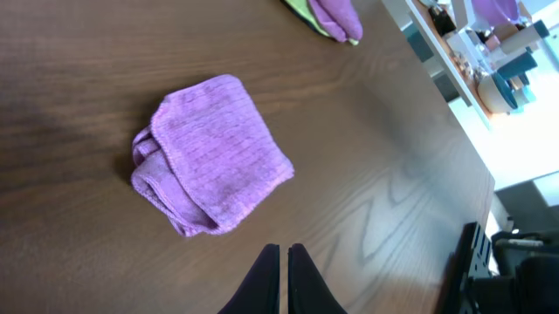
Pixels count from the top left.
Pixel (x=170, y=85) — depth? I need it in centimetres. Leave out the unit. 29.8
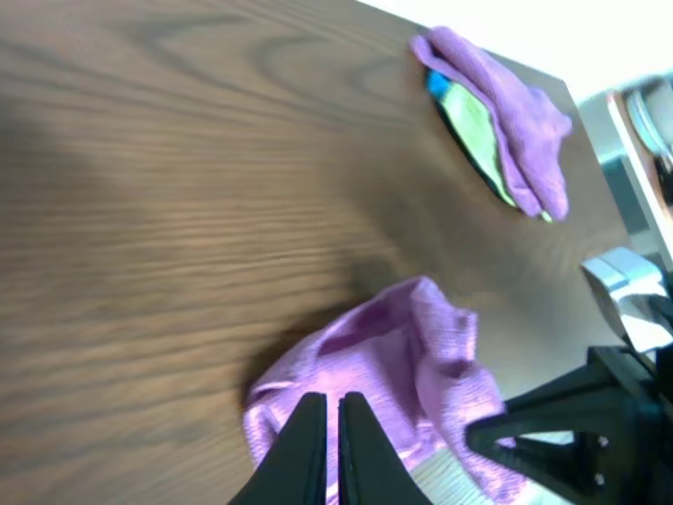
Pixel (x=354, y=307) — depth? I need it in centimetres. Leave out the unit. 34.1
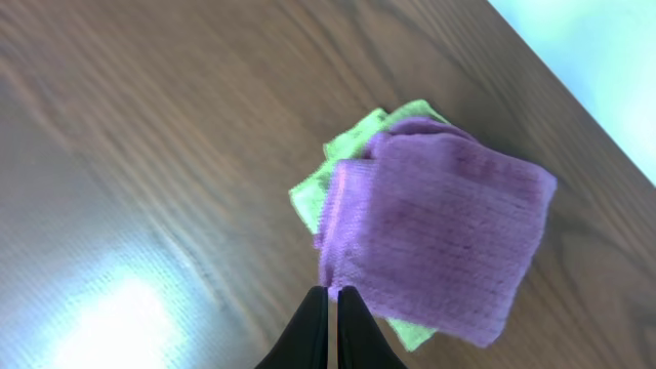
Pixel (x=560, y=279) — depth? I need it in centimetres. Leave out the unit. 28.7
